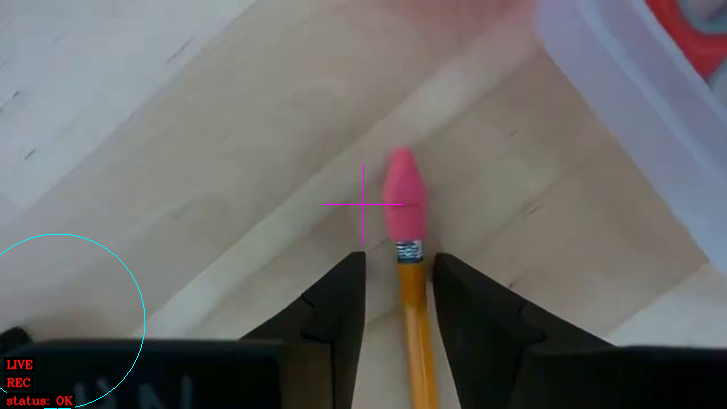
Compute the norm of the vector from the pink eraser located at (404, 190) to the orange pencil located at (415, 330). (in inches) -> 1.5 inches
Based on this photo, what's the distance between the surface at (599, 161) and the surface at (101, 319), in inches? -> 6.1 inches
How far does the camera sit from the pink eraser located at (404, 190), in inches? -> 3.9 inches
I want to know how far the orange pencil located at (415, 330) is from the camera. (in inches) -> 4.1 inches
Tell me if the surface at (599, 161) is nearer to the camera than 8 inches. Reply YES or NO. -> YES
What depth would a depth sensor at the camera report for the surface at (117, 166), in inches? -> 4.2 inches
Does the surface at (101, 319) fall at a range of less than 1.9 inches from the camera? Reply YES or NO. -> NO
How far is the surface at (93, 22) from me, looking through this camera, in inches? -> 4.0 inches
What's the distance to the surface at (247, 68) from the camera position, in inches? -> 4.0 inches
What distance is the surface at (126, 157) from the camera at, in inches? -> 4.2 inches
